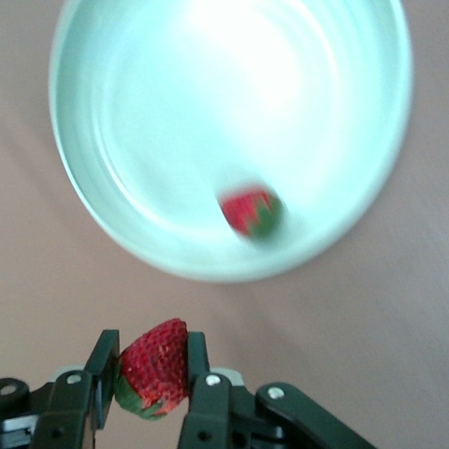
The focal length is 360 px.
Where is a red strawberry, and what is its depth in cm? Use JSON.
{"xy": [153, 368], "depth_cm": 13.6}
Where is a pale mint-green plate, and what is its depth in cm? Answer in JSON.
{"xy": [153, 140], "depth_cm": 23.3}
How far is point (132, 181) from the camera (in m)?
0.243
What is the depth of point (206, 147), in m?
0.221
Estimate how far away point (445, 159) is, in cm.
18.1
